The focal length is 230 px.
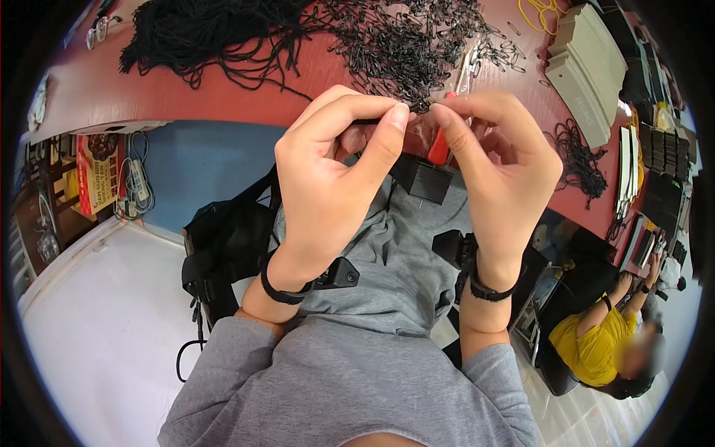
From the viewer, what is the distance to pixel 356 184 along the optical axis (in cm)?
12.3

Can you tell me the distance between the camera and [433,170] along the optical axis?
17.8cm

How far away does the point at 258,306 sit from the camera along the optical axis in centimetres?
25.1

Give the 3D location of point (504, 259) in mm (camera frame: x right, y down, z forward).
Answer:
(106, 22, 141)

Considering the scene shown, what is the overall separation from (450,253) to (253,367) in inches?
9.25

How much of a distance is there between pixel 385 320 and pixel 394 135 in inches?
10.20

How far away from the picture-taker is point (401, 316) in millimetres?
318

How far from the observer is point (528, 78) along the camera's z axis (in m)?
0.14

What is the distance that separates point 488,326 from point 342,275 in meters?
0.21

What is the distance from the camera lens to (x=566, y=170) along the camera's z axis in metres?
0.18

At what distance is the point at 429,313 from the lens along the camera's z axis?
0.41 metres

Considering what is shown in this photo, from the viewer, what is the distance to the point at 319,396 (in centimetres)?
15.2

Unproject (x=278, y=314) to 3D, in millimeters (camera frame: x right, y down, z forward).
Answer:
(-106, 113, 273)

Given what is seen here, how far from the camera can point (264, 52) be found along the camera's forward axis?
13.1cm

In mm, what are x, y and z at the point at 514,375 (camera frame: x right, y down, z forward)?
(192, 181, 190)

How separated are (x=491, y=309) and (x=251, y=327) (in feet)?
0.98
